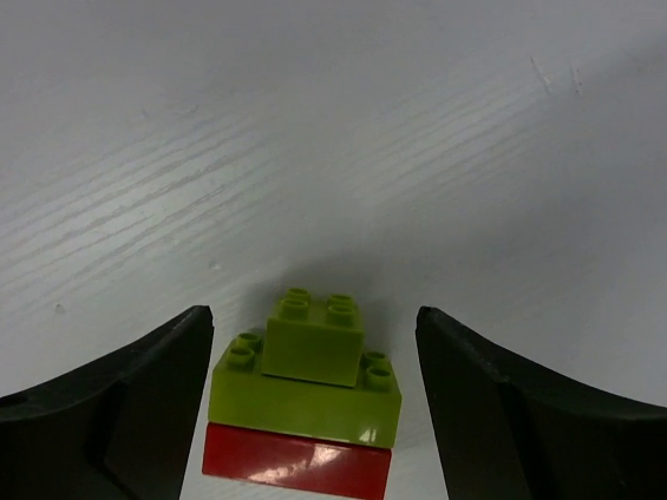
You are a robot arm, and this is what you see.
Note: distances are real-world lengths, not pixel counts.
How far is it from the point at [492, 70] over to the point at [367, 236]? ~7.6 cm.
What is the distance between the camera and the point at [443, 47]? ~17.0 cm.
Which one's nearer, the point at [367, 236] or the point at [41, 497]? The point at [41, 497].
Estimate the camera's range to the point at [363, 484]. ~15.5 cm.
